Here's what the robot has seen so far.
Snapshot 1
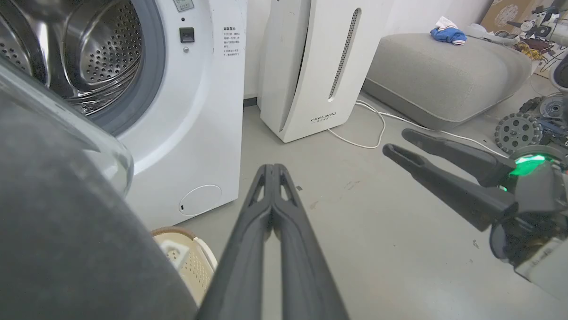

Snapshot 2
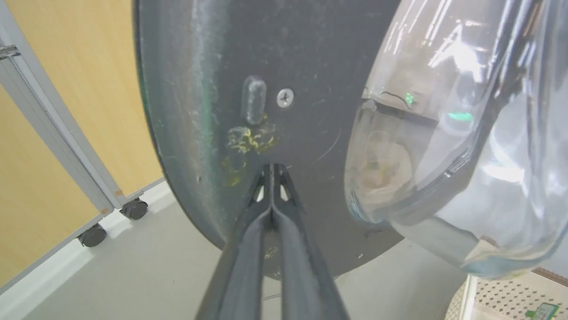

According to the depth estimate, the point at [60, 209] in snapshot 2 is 62.4cm from the camera.
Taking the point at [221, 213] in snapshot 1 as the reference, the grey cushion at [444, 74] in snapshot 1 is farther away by 43.0cm.
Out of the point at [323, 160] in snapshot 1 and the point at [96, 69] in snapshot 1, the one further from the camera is the point at [323, 160] in snapshot 1.
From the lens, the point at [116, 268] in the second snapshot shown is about 63.3cm away.
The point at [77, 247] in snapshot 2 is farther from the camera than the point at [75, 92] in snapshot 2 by 15.3cm.
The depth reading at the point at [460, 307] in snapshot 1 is 57.0cm.
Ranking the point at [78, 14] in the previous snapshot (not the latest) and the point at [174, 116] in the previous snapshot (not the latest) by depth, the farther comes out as the point at [78, 14] in the previous snapshot (not the latest).
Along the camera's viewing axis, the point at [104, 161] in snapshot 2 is 67.2cm out.
